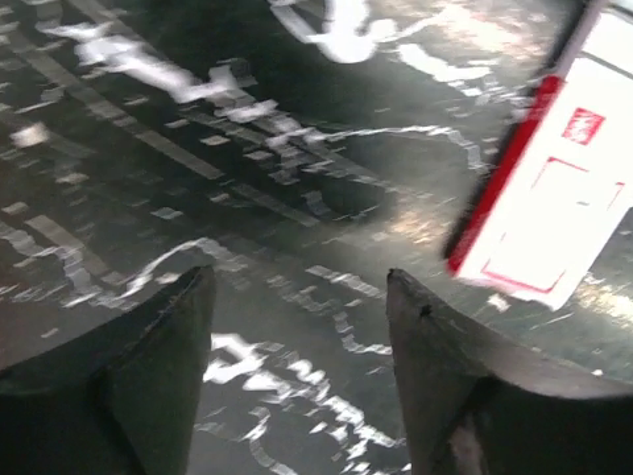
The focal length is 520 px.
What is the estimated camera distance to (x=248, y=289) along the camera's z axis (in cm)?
18.1

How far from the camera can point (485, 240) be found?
163 mm

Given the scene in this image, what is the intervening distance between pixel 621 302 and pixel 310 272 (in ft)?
0.37

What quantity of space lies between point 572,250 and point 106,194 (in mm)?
151

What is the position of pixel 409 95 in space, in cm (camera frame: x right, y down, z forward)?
(2.8, -4.2, 15.2)

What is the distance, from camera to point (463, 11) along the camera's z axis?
0.14m

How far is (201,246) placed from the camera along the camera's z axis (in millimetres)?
173

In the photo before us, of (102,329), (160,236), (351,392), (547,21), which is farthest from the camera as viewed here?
(351,392)

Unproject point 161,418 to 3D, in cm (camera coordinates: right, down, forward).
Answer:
(-3.0, 3.5, 9.9)

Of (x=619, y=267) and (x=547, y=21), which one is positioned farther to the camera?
(x=619, y=267)

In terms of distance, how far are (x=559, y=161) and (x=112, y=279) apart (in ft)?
0.49

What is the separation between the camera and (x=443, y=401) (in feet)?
0.30

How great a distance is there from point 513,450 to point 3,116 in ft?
0.53

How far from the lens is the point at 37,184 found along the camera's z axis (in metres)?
0.16

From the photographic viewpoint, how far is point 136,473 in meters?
0.09

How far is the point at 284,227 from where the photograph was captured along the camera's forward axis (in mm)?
171

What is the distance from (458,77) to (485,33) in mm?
14

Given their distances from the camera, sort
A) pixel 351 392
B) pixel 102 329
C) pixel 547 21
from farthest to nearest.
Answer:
pixel 351 392
pixel 547 21
pixel 102 329

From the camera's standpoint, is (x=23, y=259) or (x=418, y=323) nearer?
(x=418, y=323)

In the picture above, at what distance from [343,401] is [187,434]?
0.312 feet

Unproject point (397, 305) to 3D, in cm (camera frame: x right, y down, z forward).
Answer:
(2.0, 1.7, 13.1)

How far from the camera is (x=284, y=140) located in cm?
15.7

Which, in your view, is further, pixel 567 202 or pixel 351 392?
pixel 351 392
